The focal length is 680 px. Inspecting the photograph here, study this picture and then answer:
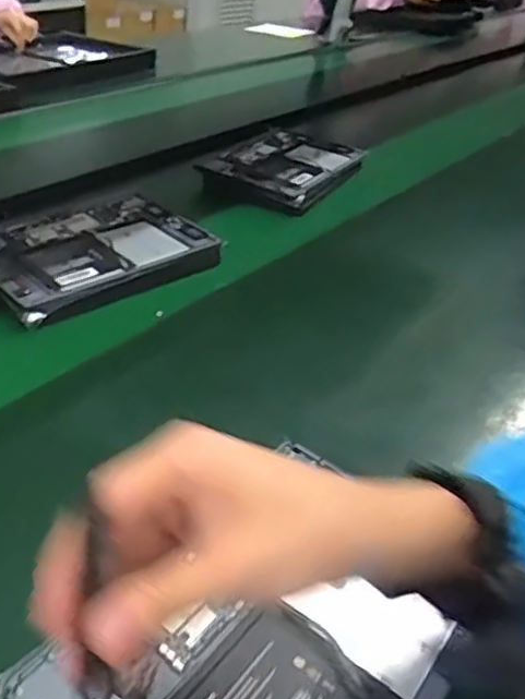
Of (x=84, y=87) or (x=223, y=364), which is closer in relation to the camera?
(x=223, y=364)

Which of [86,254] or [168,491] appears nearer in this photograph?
[168,491]

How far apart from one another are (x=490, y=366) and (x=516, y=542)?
425 mm

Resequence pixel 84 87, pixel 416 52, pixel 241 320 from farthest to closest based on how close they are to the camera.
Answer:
pixel 416 52
pixel 84 87
pixel 241 320

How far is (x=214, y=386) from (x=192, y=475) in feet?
1.101

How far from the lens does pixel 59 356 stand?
630 mm

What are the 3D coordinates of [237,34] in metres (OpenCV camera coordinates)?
(-0.077, -0.976, 2.047)

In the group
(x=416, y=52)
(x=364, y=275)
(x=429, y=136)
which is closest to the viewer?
(x=364, y=275)

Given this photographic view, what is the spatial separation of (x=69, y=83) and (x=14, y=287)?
0.881 metres

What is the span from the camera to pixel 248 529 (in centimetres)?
25.8

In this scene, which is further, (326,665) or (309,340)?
(309,340)

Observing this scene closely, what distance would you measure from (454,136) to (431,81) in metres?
0.494

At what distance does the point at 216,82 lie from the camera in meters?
1.638

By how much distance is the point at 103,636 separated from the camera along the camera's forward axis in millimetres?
233

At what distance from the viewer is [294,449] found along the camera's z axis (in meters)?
0.509

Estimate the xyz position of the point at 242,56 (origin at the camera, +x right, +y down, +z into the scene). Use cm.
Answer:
(-6.3, -94.3, 213.1)

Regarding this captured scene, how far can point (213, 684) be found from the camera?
36.3 centimetres

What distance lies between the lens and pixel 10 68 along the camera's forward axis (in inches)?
58.39

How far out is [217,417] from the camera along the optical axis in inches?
22.89

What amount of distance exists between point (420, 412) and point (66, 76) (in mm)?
1102

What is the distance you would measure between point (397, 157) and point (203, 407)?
2.330ft

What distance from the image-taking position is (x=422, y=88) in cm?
163.8

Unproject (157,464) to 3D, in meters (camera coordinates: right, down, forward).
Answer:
(-0.040, 0.043, 0.259)
